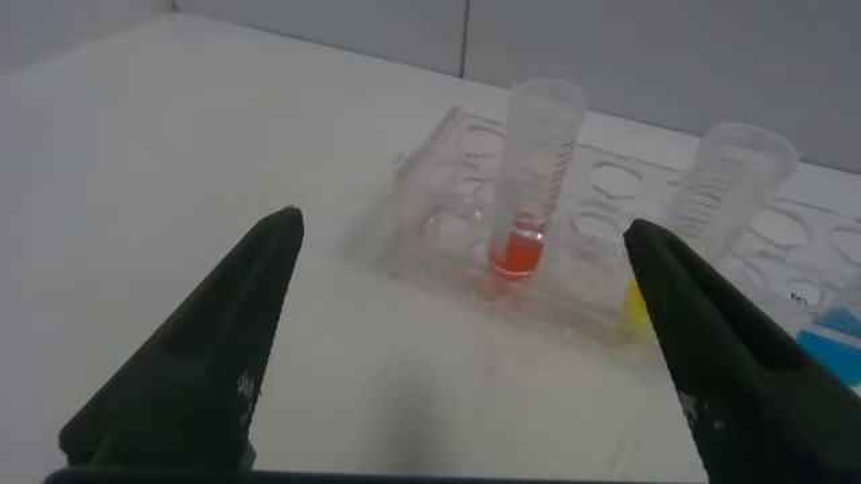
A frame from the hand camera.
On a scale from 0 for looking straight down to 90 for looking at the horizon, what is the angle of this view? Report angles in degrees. 44
